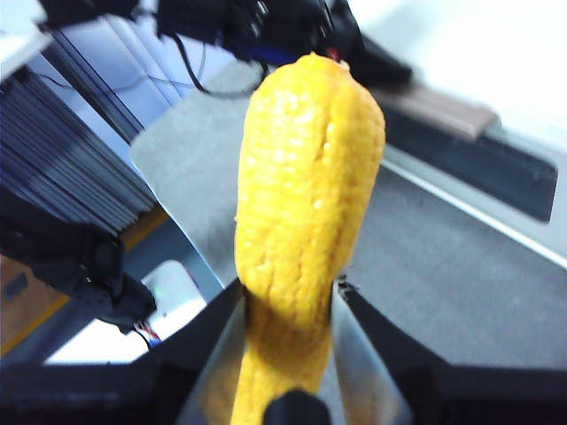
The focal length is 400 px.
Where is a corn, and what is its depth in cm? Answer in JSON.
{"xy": [306, 204], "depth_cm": 11.1}
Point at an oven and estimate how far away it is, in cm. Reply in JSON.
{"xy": [496, 173], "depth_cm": 36.1}
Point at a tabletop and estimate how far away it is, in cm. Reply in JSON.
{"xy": [425, 257], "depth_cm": 45.5}
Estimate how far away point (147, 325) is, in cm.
54.2
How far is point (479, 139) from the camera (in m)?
0.346
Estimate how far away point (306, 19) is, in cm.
33.1
